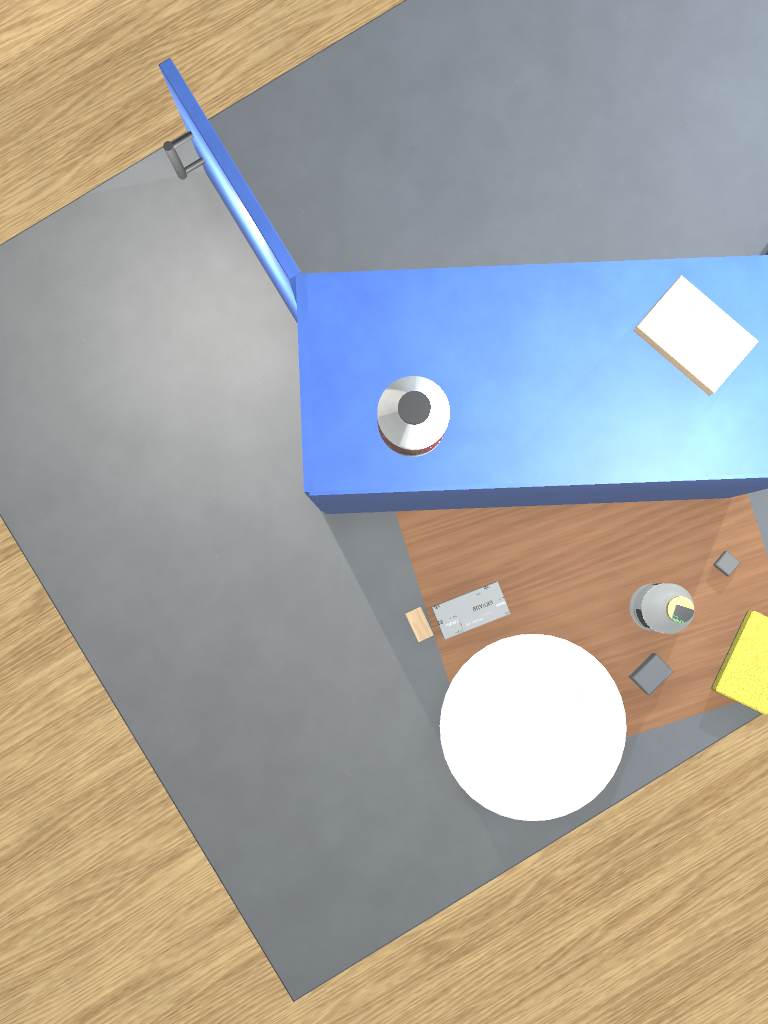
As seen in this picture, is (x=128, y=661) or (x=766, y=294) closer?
(x=766, y=294)

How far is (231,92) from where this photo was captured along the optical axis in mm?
3227

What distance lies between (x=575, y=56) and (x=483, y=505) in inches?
23.36

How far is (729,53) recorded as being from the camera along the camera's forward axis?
248.2 centimetres

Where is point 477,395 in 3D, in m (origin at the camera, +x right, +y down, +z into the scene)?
(0.093, -0.116, 1.941)

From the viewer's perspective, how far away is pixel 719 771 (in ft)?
10.450

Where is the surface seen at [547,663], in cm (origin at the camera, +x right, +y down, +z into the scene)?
(20.5, 19.0, 244.5)

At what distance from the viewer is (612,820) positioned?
10.441 ft

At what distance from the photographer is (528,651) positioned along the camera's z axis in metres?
2.443

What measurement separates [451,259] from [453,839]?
731 millimetres

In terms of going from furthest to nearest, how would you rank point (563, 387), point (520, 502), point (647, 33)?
point (647, 33)
point (520, 502)
point (563, 387)

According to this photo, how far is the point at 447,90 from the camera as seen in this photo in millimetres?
2481

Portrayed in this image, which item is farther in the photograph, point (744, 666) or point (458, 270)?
point (744, 666)

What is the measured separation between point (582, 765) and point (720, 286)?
0.740 m

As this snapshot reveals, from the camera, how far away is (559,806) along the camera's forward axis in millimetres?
2434

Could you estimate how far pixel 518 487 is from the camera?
1.942 metres

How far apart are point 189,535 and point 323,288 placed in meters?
0.603

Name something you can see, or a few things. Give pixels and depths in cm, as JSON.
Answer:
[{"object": "box", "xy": [470, 610], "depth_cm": 242.4}]
